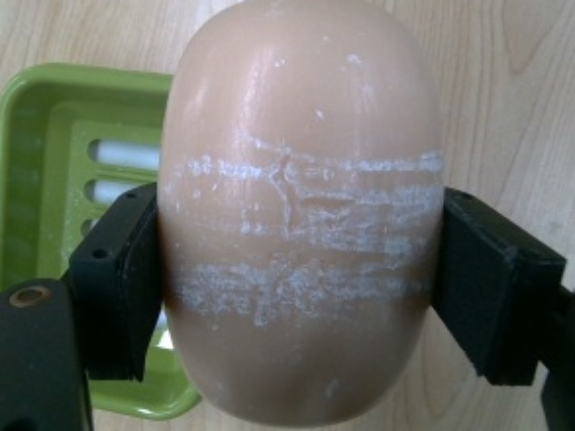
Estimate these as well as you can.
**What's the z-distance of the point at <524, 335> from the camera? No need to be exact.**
Approximately 73 mm.

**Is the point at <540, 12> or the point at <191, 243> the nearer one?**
The point at <191, 243>.

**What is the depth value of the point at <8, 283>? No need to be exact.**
Approximately 164 mm.

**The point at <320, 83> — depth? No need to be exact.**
Approximately 68 mm.

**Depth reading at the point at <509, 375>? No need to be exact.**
Approximately 76 mm.

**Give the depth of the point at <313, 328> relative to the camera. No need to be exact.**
Approximately 74 mm.

